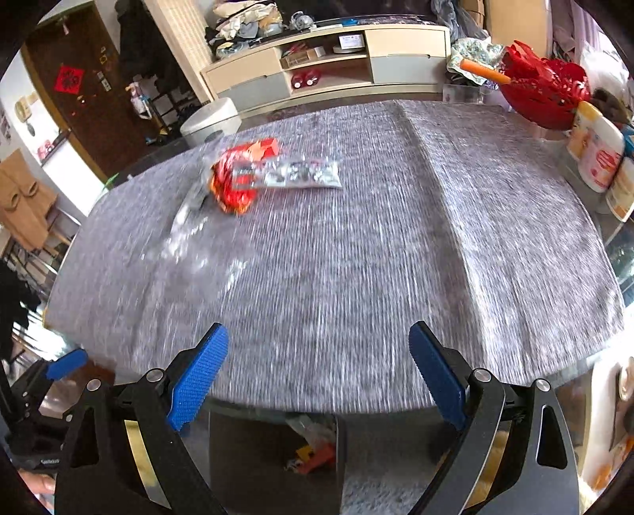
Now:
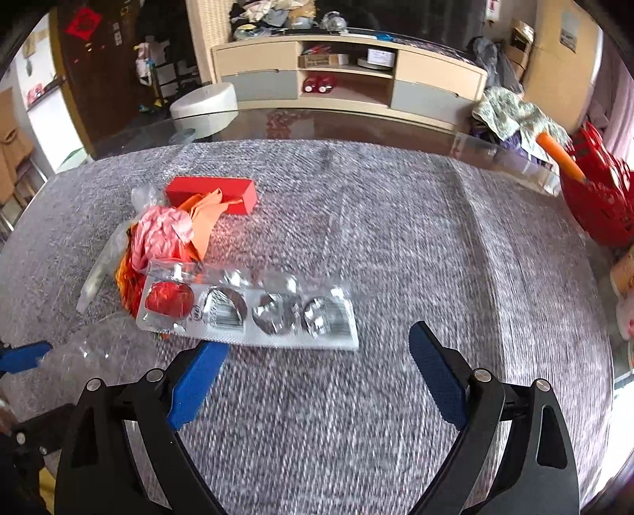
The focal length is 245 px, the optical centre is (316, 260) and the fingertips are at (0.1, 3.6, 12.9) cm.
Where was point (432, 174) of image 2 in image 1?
[384, 111]
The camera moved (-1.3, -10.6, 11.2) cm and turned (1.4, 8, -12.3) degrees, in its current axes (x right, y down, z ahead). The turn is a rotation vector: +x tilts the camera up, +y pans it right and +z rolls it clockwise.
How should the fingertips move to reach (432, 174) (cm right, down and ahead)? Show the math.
Match in image 1: (384, 111)
Lens distortion: too large to triangulate
Estimated depth ≈ 21.3 cm
Right of the camera ≈ 11.5 cm
Down from the camera ≈ -8.6 cm
Offset = (right, down, depth) − fingertips = (11.5, -8.6, 21.3) − (0.1, 3.6, 12.9) = (11.4, -12.2, 8.4) cm
If I closed now, would that point be between the fingertips? no
